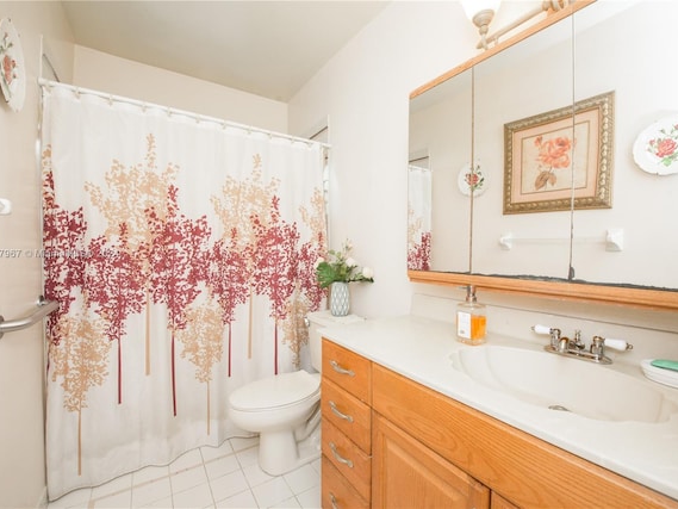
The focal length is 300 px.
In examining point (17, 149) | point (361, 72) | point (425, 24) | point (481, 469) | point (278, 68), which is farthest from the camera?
point (278, 68)

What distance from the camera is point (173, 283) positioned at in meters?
1.61

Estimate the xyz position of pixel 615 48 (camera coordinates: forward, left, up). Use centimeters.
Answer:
(79, -76, 57)

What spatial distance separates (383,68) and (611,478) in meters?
1.84

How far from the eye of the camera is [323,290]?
82.4 inches

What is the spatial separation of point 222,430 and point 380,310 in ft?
3.89

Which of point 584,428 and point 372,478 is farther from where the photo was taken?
point 372,478

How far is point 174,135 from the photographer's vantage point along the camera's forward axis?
1635mm

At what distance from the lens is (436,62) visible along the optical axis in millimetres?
1342

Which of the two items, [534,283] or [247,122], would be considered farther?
[247,122]

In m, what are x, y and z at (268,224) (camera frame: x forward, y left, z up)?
(1.87, 0.44, 0.19)

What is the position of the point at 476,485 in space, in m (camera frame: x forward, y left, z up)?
(0.64, -0.30, -0.51)

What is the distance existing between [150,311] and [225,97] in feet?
6.05

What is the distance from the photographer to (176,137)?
1.64m

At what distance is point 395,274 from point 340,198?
0.73 meters

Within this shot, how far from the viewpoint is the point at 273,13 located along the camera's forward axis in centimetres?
167

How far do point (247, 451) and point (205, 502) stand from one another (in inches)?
14.4

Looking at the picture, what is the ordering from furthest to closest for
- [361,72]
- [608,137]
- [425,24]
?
[361,72], [425,24], [608,137]

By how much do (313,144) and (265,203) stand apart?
1.84 feet

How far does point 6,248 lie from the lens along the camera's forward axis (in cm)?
103

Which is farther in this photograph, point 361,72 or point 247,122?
point 247,122

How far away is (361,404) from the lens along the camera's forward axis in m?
0.98

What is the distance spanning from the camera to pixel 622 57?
2.55 ft
